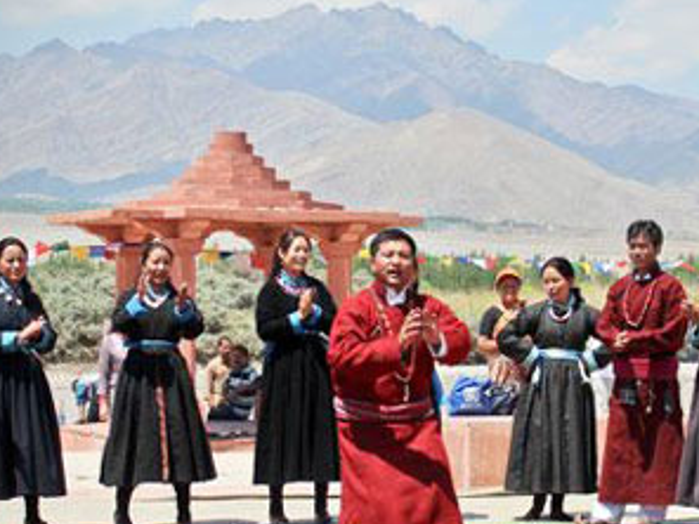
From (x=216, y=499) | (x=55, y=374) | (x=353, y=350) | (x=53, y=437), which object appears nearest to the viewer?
(x=353, y=350)

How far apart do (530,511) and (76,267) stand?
31201 mm

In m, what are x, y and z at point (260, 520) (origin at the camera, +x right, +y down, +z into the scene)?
(-0.55, 1.59, 11.28)

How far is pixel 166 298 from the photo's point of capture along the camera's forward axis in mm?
10444

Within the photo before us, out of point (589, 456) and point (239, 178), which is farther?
point (239, 178)

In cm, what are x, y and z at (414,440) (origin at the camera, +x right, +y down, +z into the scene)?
(29, 79, 812)

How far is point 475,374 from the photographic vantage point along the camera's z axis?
16.3 m

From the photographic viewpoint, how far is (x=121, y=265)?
838 inches

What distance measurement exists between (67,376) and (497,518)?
18.6 metres

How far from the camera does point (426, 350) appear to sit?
26.8ft

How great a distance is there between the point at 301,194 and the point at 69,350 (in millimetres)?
10994

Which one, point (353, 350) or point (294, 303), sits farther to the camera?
point (294, 303)

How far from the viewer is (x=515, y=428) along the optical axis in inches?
437

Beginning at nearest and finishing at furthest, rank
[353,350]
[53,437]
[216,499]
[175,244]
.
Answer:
[353,350], [53,437], [216,499], [175,244]

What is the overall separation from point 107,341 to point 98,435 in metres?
1.00

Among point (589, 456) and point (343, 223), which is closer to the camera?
point (589, 456)

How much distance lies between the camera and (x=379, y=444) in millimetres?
8111

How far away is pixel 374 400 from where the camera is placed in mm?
8116

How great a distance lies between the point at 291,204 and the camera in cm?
2145

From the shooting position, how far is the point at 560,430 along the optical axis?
1088 centimetres

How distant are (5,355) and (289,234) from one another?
5.65 ft

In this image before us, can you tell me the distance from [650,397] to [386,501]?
268cm

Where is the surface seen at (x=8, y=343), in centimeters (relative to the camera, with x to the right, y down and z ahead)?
(-183, 44, 996)
